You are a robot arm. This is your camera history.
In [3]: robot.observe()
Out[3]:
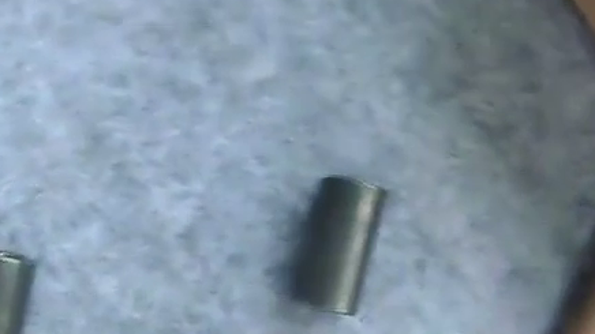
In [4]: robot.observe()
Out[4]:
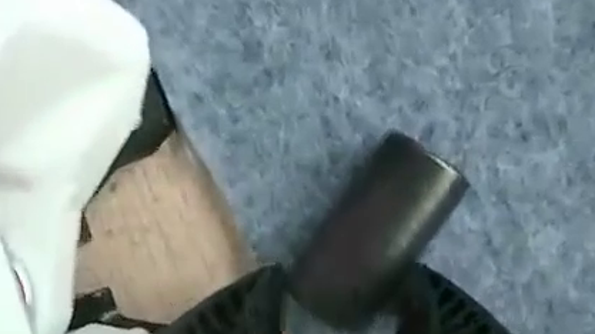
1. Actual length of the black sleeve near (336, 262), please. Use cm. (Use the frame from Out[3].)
around 3.6 centimeters
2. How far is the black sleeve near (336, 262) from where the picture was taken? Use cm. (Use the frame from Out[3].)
around 16.6 centimeters
